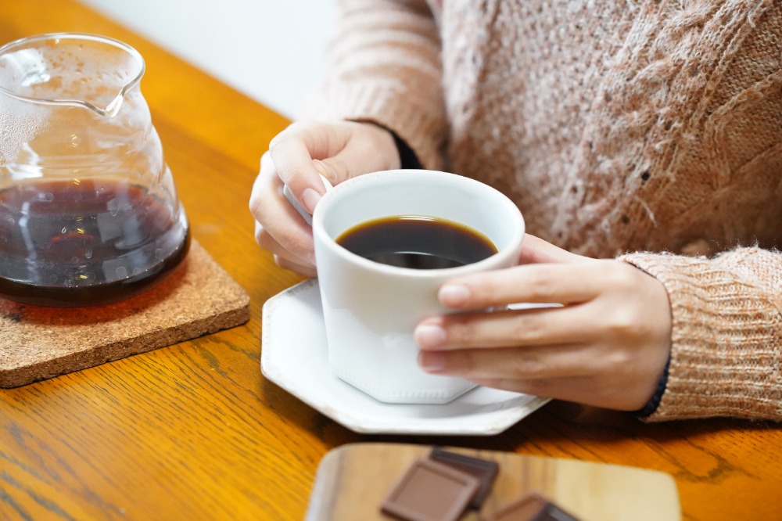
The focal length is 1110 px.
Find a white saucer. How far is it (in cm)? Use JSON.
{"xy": [354, 406], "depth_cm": 46.9}
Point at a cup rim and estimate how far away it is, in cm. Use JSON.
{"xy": [412, 271], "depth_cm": 43.1}
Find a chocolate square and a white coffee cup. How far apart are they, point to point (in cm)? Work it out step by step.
Chocolate square: at (471, 468), depth: about 42.5 cm
White coffee cup: at (393, 290), depth: about 43.5 cm
Gap across the image: about 7.4 cm
Depth gap = 43.5 - 42.5 = 1.0 cm
Distance = sqrt(gap across the image^2 + depth gap^2) = sqrt(7.4^2 + 1.0^2) = 7.5 cm
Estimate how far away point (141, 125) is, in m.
0.541
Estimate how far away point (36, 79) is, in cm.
55.6
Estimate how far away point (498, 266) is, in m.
0.446
